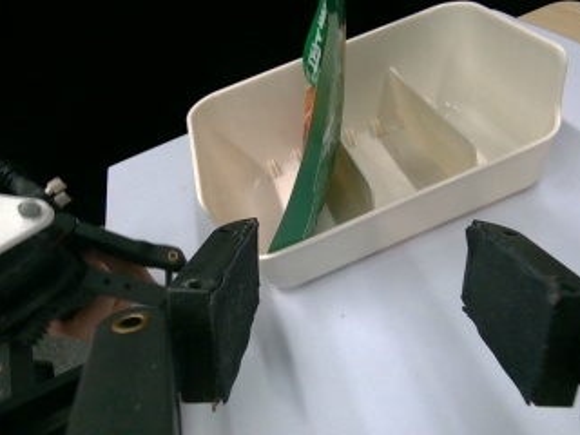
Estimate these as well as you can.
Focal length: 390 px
Point to the pouch. Write "absent" for anything that's not in the picture.
(318, 118)
which of the surface at (419, 381) and the surface at (557, 164) does the camera see from farther away
the surface at (557, 164)
Give the depth of the surface at (504, 218) relative to the camera. (Unit: m)
0.259 meters
